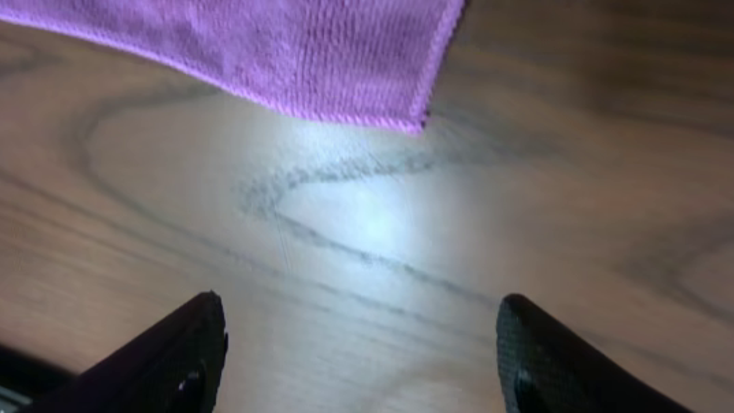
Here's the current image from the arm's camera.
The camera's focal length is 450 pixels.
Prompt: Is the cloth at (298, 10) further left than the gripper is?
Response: Yes.

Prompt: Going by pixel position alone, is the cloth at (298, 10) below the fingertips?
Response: No.

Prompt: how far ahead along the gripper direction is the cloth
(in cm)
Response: 7.8

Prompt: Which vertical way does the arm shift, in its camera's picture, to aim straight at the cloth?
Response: up

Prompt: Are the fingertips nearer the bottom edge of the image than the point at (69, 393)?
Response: No.

